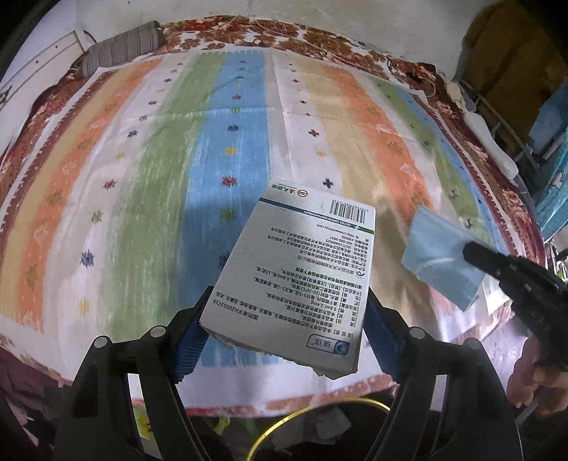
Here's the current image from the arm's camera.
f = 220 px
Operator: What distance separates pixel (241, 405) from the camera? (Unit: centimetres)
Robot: Around 17 centimetres
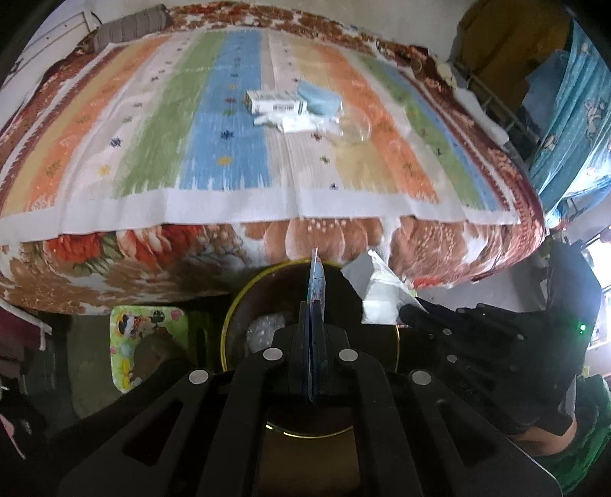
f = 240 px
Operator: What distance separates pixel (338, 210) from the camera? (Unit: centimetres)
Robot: Around 30 centimetres
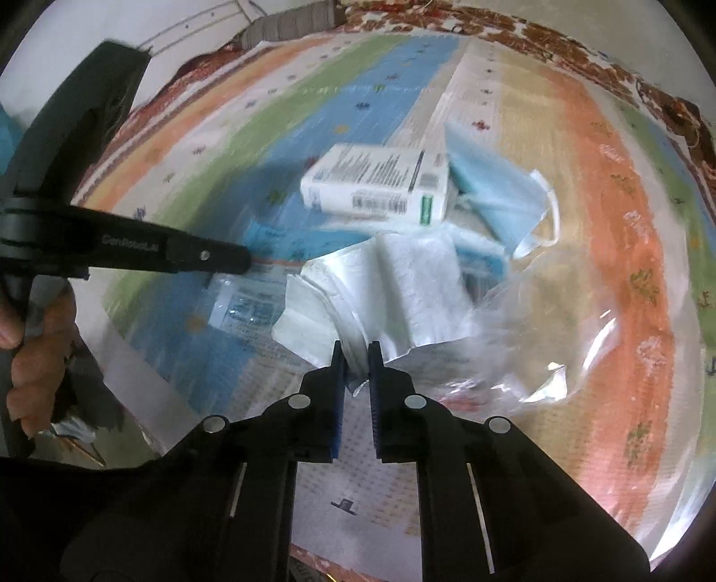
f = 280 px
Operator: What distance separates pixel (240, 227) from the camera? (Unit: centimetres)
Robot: Around 21 centimetres
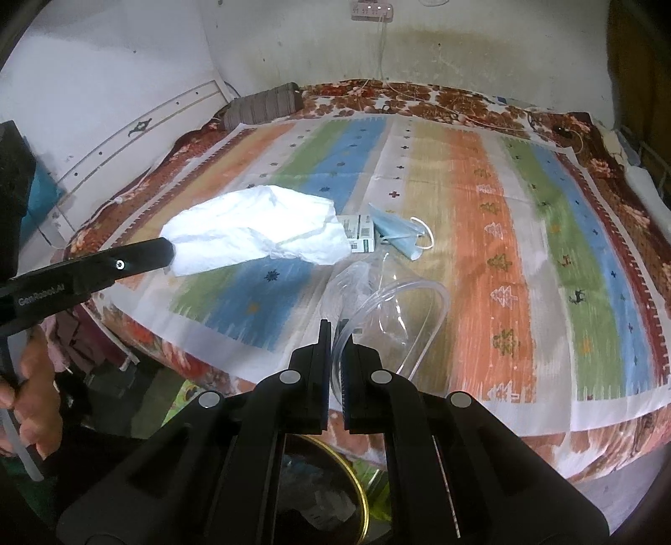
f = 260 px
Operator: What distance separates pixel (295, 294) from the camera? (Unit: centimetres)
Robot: Around 34 centimetres
